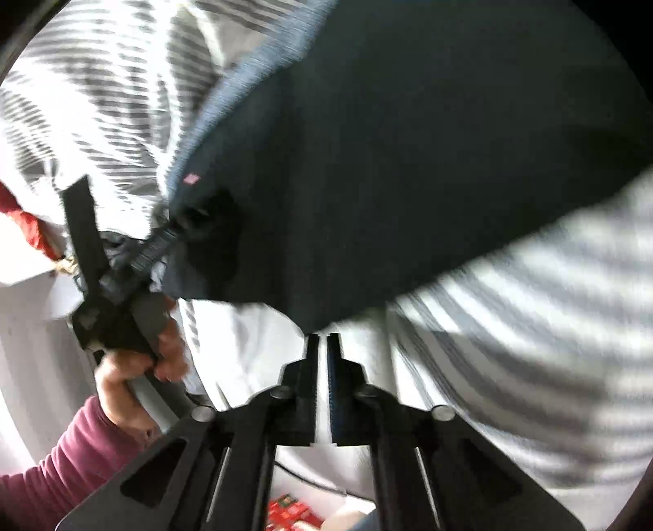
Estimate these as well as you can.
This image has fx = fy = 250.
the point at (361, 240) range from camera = 0.10m
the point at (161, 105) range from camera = 0.18m
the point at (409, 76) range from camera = 0.08m
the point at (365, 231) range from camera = 0.10m
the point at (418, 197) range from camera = 0.08m
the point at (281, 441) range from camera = 0.06m
